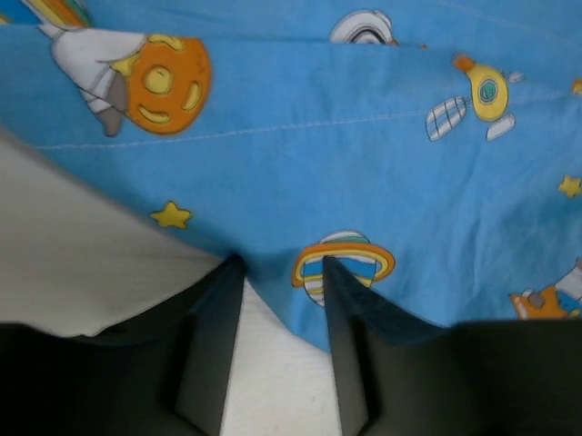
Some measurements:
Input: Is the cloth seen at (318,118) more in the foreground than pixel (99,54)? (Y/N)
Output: N
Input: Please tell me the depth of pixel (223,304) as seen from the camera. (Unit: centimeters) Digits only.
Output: 10.8
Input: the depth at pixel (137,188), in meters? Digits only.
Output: 0.113
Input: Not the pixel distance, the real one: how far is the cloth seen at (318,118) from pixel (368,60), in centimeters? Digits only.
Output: 3.0
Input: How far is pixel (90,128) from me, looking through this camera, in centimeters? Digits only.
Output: 10.4
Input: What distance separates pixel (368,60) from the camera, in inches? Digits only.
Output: 5.3
